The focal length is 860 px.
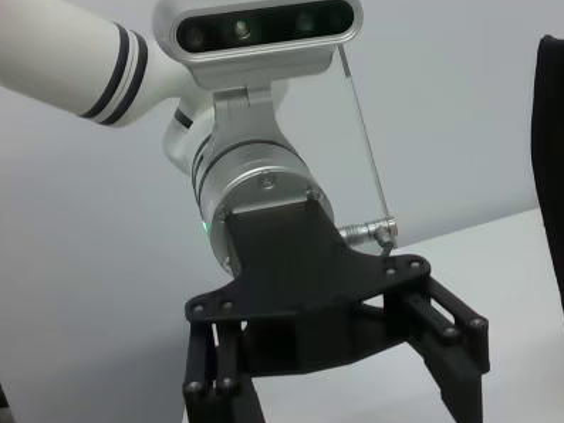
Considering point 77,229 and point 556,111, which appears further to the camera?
point 77,229

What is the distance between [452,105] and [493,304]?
9.71 inches

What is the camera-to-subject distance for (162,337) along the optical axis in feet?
2.742

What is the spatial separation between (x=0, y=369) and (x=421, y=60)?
491 millimetres

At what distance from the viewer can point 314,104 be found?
0.791m

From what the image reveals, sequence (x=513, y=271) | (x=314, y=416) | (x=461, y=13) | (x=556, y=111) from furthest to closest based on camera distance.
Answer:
(x=461, y=13)
(x=513, y=271)
(x=314, y=416)
(x=556, y=111)

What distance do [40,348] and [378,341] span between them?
1.851 ft

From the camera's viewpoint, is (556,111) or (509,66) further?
(509,66)

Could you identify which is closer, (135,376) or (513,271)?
(513,271)

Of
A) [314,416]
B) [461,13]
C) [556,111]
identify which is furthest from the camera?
[461,13]

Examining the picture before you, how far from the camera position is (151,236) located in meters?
0.813

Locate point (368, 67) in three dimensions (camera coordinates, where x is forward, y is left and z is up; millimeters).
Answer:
(786, -80, 133)

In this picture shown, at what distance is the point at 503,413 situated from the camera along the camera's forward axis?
46.8 cm

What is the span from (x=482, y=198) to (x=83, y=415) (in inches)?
17.20

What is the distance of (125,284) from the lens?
0.823 meters

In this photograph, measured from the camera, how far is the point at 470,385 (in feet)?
1.010

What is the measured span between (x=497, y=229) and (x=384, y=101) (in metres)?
0.158

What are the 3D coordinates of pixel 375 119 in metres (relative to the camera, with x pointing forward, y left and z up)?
(0.797, -0.088, 0.086)

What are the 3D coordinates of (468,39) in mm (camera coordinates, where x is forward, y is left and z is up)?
(783, -172, 160)

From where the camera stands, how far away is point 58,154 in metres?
0.794

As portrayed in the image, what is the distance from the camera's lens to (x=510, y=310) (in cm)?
59.7

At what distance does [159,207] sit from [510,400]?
422mm

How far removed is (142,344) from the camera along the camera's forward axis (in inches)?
32.93
